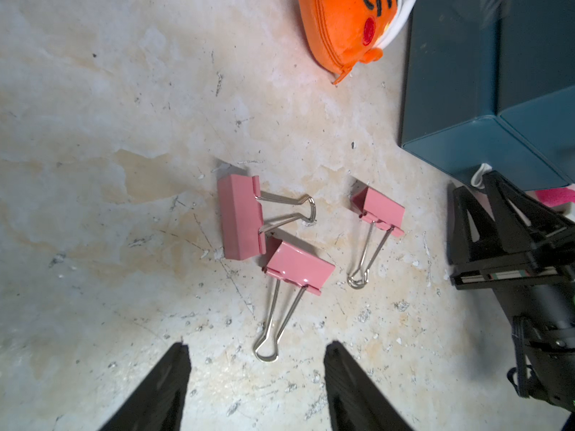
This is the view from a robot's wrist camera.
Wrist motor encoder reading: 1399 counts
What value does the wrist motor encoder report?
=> The wrist motor encoder reports 1399 counts.
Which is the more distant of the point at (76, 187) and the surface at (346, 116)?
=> the surface at (346, 116)
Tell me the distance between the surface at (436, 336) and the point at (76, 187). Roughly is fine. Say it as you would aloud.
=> fourteen inches
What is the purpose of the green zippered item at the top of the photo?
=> The zippered item is orange, not green.
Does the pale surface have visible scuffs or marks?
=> Yes, the surface has visible scuffs and marks.
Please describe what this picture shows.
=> Three pink binder clips with silver handles lie on a worn, pale surface, with an orange zippered item, dark blue box-like objects and black gripper parts around the edges.
